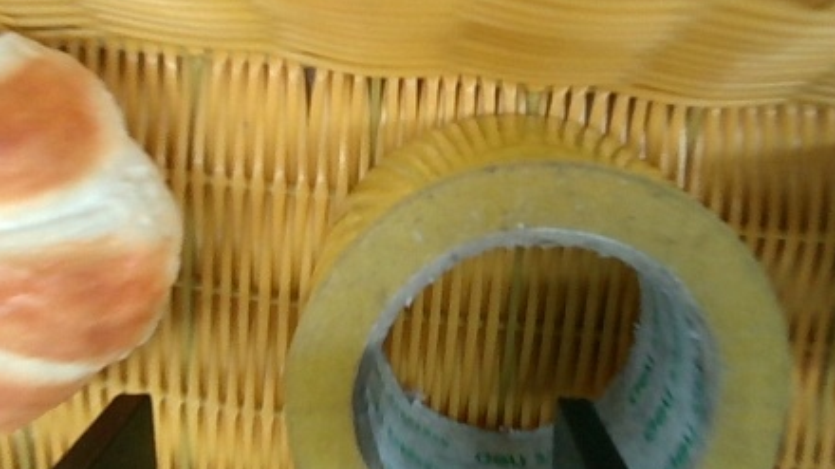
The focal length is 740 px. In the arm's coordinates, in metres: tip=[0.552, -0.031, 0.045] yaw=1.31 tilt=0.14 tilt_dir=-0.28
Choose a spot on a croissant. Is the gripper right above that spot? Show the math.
Croissant: pixel (16, 226)
Where the gripper would land: (352, 445)
Offset right in the picture ~ -0.067 m
Offset up in the picture ~ 0.054 m
Picture right, in the arm's axes = (cos(yaw), sin(yaw)) = (cos(1.31), sin(1.31)) = (0.258, 0.966)
Picture up, in the arm's axes = (-sin(yaw), cos(yaw)) = (-0.966, 0.258)
Move = offset right * picture right + offset up * picture up = -0.067 * (0.258, 0.966) + 0.054 * (-0.966, 0.258) = (-0.069, -0.051) m
Target = tip + move = (0.552, -0.031) + (-0.069, -0.051) = (0.483, -0.082) m
Distance to move = sqrt((-0.069)**2 + (-0.051)**2) = 0.086 m
Lined up (within 0.02 m)? 0.086 >= 0.02, so no
